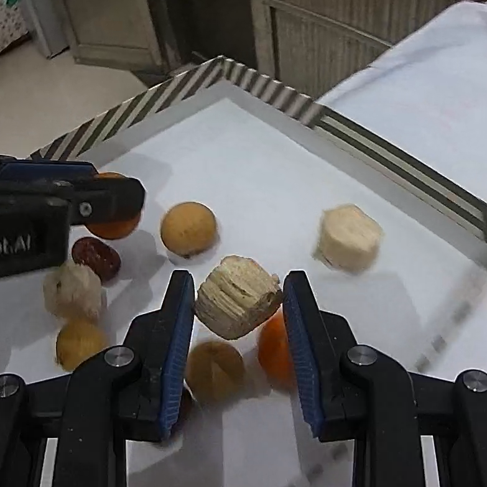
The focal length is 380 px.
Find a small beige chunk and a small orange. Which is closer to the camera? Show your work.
Small beige chunk: pixel (351, 237), depth ~ 16.9 cm
Small orange: pixel (271, 349), depth ~ 13.5 cm
Comparison: 13.5 < 16.9
Closer: small orange
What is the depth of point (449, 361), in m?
0.138
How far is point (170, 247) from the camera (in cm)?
18.6
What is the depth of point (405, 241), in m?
0.184
